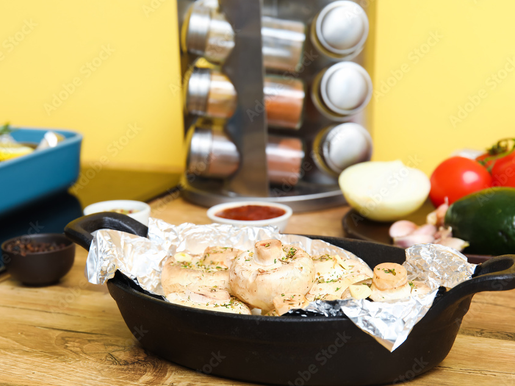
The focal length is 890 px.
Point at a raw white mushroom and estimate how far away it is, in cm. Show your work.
Location: (270, 273)
Endpoints: (229, 283), (313, 263)
Span in pixels = sqrt((313 - 229)^2 + (283 - 263)^2) = 86 px
Physical span: about 4.7 cm
Depth = focal length * physical span / span in pixels = 890 * 4.7 / 86 = 48.6 cm
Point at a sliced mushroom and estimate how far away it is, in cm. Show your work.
Location: (209, 300)
Endpoints: (166, 296), (249, 308)
Span in pixels = sqrt((249 - 166)^2 + (308 - 296)^2) = 84 px
Physical span: about 4.6 cm
Depth = focal length * physical span / span in pixels = 890 * 4.6 / 84 = 48.7 cm
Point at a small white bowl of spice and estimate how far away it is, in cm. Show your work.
Location: (251, 214)
Endpoints: (206, 212), (291, 214)
Span in pixels = sqrt((291 - 206)^2 + (214 - 212)^2) = 85 px
Physical span: about 6.6 cm
Depth = focal length * physical span / span in pixels = 890 * 6.6 / 85 = 69.1 cm
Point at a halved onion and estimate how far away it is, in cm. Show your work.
Location: (384, 189)
Endpoints: (339, 185), (428, 193)
Span in pixels = sqrt((428 - 339)^2 + (193 - 185)^2) = 89 px
Physical span: about 6.9 cm
Depth = focal length * physical span / span in pixels = 890 * 6.9 / 89 = 69.0 cm
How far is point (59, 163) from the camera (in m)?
0.777
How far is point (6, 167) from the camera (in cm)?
71.5
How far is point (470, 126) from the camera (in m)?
0.823
